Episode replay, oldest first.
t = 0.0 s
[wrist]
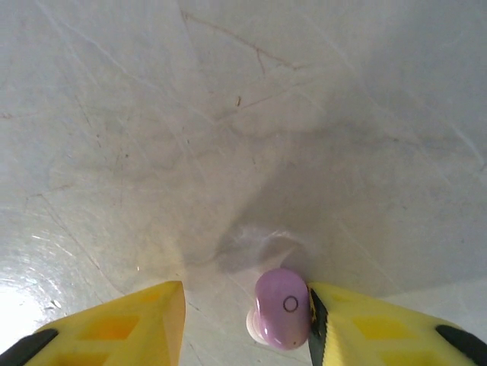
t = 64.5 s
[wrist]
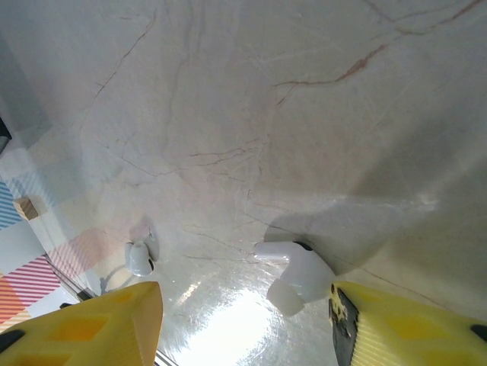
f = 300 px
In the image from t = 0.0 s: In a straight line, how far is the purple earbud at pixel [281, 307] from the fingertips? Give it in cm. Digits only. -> 1.3
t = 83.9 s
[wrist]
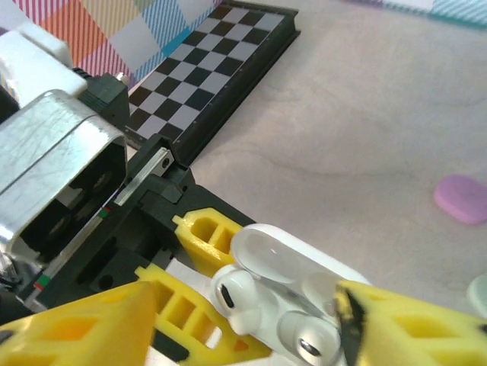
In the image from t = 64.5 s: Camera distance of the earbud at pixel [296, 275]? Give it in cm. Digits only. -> 9.8
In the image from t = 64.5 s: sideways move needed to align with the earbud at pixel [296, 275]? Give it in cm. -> 1.7 to the right
